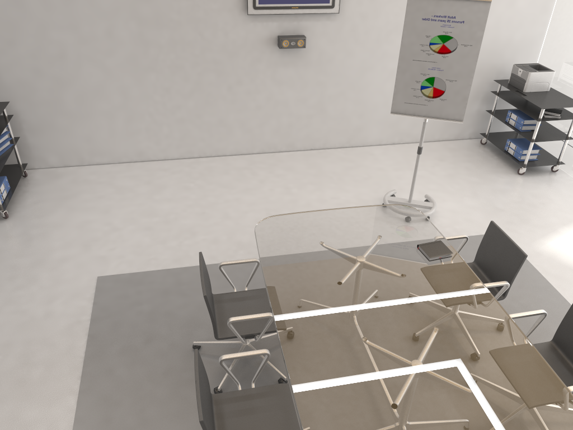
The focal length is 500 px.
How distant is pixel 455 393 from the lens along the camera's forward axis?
246 centimetres

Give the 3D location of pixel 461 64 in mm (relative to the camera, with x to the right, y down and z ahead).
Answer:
(1519, -1306, 4298)

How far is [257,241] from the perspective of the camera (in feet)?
11.4

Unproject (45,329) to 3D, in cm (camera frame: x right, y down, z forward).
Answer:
(-180, 85, 369)

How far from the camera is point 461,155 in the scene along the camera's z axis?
6.33 meters

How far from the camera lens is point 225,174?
226 inches

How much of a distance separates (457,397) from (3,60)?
518 cm

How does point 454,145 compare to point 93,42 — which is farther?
point 454,145

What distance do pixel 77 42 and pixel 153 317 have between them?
3080mm

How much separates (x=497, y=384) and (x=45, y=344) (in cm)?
301

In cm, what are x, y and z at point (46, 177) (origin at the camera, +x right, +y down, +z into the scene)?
(-270, -42, 558)

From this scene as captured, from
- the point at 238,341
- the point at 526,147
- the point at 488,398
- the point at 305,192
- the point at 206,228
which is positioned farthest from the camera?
the point at 526,147

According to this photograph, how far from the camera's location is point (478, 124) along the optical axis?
6.67 metres

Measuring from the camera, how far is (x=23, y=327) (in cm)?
370

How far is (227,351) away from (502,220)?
10.5 ft

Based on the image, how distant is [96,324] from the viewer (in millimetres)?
3741

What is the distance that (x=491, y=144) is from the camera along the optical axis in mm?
6635

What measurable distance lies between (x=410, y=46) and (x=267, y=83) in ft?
6.36

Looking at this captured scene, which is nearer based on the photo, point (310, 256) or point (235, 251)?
point (310, 256)

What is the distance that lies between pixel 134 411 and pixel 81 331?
2.86ft

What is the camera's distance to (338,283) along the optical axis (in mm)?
3122

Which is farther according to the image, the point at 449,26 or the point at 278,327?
the point at 449,26

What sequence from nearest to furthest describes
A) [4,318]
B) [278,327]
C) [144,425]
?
[278,327], [144,425], [4,318]
